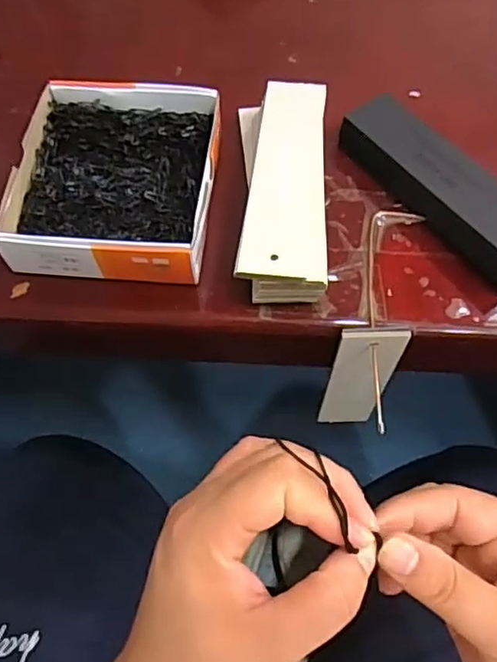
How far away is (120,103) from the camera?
0.34 meters

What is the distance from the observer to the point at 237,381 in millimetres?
1030

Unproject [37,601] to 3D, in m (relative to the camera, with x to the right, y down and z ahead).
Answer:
(-0.150, 0.192, 0.441)

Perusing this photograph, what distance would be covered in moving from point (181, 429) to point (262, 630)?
855mm

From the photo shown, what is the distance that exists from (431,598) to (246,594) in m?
0.07

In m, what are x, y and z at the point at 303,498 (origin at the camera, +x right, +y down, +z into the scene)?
(0.020, 0.059, 0.220)

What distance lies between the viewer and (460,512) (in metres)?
0.25

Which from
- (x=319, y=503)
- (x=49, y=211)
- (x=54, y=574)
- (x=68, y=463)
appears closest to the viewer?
(x=319, y=503)

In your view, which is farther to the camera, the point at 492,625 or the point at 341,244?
the point at 341,244

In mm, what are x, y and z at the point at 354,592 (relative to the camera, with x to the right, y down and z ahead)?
(38, 93, 223)

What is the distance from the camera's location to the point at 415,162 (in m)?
0.32

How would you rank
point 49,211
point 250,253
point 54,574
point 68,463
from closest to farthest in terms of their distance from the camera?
point 250,253 < point 49,211 < point 54,574 < point 68,463

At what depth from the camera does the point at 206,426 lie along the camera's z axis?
3.449 feet

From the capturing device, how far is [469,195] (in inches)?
12.07

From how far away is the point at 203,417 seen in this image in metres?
1.05

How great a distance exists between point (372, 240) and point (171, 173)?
0.372 feet

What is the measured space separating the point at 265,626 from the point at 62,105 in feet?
0.93

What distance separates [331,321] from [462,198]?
0.09 m

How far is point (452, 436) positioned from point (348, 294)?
0.77m

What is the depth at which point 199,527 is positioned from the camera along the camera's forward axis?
218mm

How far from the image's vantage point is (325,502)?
224 millimetres

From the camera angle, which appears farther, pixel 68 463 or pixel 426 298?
pixel 68 463
